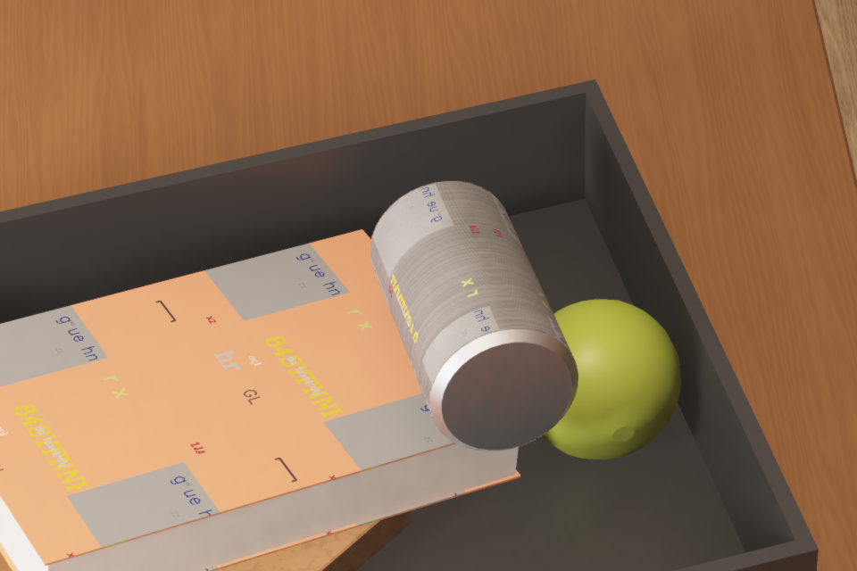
How far back from the lens is the can located at 472,317? Tell me briefly. The distance between the lens and the can located at 472,317 is 1.36 meters.
How far back from the lens is the spot at 654,218? Tell me briefly. The distance between the lens and the spot at 654,218 is 1.46 meters.
How far back from the lens is the spot at 314,504? Tell me briefly. The distance between the lens and the spot at 314,504 is 1.37 meters.
How far back from the lens is the spot at 429,211? Tell me briefly. The distance between the lens and the spot at 429,211 is 1.42 meters.
How far back from the lens is the spot at 454,569? Tell me briefly. The distance between the lens and the spot at 454,569 is 1.41 meters.
How far back from the lens is the spot at 323,452? Tell me briefly. The distance between the lens and the spot at 323,452 is 1.38 meters.
Let me know the depth of the spot at 542,477. Tell me briefly. The camera is separated from the spot at 542,477 by 1.45 meters.
For this image, determine the depth of the spot at 313,326. Tell me briefly. The camera is separated from the spot at 313,326 by 1.45 meters.
